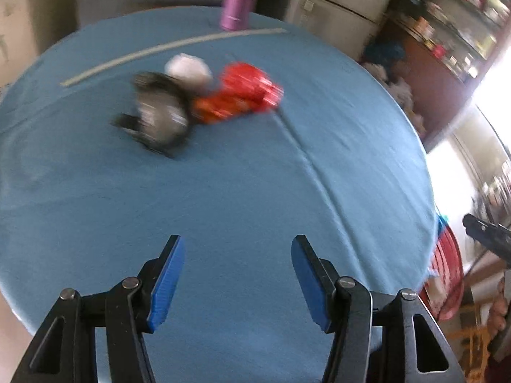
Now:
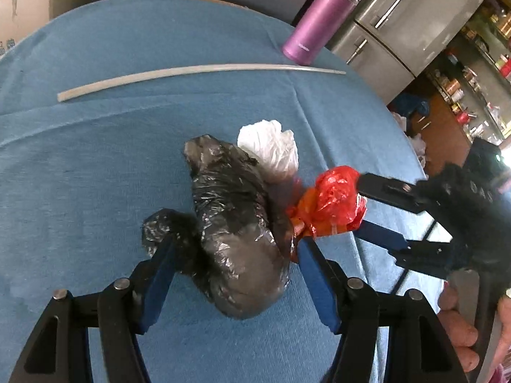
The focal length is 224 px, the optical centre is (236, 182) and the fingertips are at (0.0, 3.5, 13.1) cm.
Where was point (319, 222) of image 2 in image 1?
[224, 100]
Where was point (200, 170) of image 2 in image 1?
[141, 88]
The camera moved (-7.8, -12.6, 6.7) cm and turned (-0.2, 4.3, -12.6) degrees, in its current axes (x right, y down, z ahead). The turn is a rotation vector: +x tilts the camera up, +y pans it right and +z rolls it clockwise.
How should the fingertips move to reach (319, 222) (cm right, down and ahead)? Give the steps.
In image 1: (224, 100)
Lens distortion: small
With the camera's turn undone = (224, 100) rotated by (0.2, -4.3, 12.6) degrees = (226, 96)
Shift in y = 96 - 222 = -126 px
Pixels from centre = 96 - 182 = -86 px
Depth = (focal length × move down - pixels from centre × move ahead) / shift = (224 × (-12.6) - (-86) × 6.7) / (-126) = (-2822.4 - (-576.2)) / (-126) = -2246.2 / (-126) = 17.8 cm
Right of the camera ≈ 7.0 cm
Down from the camera ≈ 3.4 cm
Offset = (right, down, depth) - fingertips = (7.0, 3.4, 17.8) - (0.0, 3.5, 13.1) = (7.0, -0.1, 4.7) cm
Between the fingers? no
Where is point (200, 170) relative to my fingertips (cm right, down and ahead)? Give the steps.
In image 1: (141, 88)
Lens distortion: too large to triangulate
Estimated depth ≈ 14.0 cm
Right of the camera = (x - centre x) × depth / focal length = (200 - 236) × 14.0 / 224 = -2.2 cm
Down from the camera = (y - centre y) × depth / focal length = (170 - 182) × 14.0 / 224 = -0.8 cm
Offset = (right, down, depth) - fingertips = (-2.2, -0.8, 14.0) - (0.0, 3.5, 13.1) = (-2.2, -4.3, 0.9) cm
Between the fingers? no
